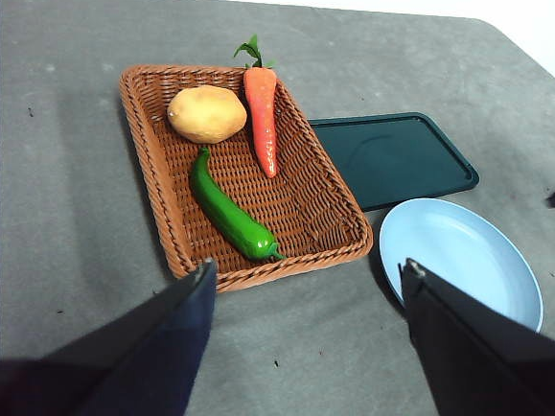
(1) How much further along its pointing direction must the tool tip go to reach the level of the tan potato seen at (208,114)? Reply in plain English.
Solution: 34.6 centimeters from the fingertips.
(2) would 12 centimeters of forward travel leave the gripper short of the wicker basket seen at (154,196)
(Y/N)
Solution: Y
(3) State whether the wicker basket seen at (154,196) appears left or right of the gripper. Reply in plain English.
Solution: left
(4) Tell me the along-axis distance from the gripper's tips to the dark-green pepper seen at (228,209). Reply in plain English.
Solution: That'd be 26.6 centimeters.
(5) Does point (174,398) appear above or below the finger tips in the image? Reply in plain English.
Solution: In the image, point (174,398) is below the finger tips.
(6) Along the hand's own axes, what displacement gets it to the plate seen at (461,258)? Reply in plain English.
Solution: The TCP reaches the plate seen at (461,258) after a tool-frame translation of 18.3 centimeters to the right, 19.4 centimeters down and 34.8 centimeters forward.
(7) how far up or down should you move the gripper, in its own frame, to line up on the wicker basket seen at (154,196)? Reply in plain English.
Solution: For the arm to point straight at the wicker basket seen at (154,196), its up/down shift in the gripper's frame is 6.8 centimeters down.
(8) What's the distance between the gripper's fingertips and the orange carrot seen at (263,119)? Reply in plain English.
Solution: The gap is 39.1 centimeters.
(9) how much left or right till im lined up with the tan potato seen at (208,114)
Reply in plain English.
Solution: From here, 10.8 centimeters to the left.
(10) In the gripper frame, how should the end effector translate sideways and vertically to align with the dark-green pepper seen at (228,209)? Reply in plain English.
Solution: It's 7.8 centimeters to the left and 9.4 centimeters down.
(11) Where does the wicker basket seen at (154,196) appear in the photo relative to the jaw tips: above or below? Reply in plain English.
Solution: The wicker basket seen at (154,196) appears above the jaw tips in the photo.
